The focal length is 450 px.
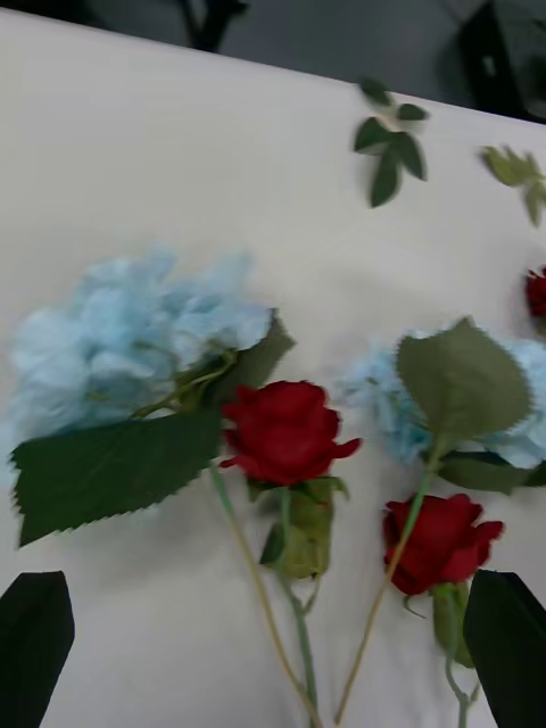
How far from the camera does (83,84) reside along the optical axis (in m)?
0.336

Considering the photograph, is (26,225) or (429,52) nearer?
(26,225)

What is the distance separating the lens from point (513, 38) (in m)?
1.804

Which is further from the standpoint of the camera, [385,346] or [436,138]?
[436,138]

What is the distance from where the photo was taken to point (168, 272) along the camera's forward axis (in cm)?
30.4

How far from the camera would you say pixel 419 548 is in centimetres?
31.4

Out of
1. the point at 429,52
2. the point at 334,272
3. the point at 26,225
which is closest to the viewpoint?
the point at 26,225

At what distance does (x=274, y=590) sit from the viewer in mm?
311

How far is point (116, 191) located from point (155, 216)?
0.105 ft

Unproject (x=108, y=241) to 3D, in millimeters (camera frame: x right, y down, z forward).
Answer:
(-115, -87, 316)

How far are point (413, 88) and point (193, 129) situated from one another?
1803mm

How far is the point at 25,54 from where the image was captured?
321mm

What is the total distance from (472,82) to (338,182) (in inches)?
79.45

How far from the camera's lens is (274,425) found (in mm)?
281

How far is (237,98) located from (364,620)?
0.454 metres

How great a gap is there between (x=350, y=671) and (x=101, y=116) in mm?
454

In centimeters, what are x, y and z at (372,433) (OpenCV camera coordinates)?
(8.7, 6.0, 38.2)

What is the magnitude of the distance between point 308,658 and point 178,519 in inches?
5.33

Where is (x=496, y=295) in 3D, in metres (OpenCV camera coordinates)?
(0.261, -0.080, 0.513)

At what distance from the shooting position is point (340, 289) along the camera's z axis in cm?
40.5

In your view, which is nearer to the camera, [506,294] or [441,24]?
[506,294]

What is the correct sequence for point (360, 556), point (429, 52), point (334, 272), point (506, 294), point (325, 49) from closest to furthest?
point (360, 556)
point (334, 272)
point (506, 294)
point (325, 49)
point (429, 52)

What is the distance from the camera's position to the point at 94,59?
1.135 ft
